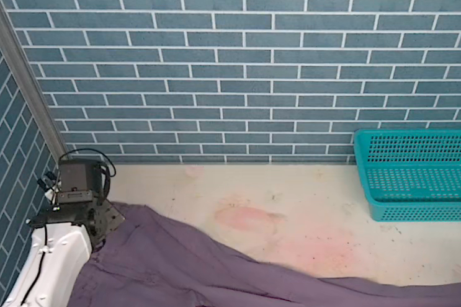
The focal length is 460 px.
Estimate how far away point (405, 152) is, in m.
1.215
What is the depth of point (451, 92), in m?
1.101
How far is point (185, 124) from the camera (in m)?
1.170
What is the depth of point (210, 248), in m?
1.033
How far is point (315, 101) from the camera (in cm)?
111.9
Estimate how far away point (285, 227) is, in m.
1.118
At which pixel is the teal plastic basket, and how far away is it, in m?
(419, 174), 1.217 m
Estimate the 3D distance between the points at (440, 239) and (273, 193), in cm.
42.3
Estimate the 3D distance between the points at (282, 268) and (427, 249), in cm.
36.2
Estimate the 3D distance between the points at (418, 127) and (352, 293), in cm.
50.4
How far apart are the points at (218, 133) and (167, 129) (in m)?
0.130
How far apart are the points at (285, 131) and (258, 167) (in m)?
0.126
